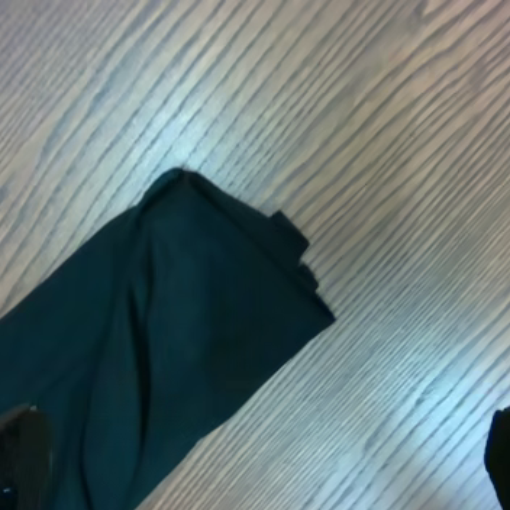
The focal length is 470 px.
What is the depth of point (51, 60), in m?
0.276
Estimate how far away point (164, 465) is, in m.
0.313
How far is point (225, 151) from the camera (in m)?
0.286
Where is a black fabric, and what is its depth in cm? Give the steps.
Location: (171, 316)
Edges: (7, 315), (151, 487)
Size in the image = sqrt((151 - 7)^2 + (487 - 315)^2) = 224 px
True size: about 14.8 cm
Depth = focal length * true size / size in the image = 470 * 14.8 / 224 = 31.1 cm
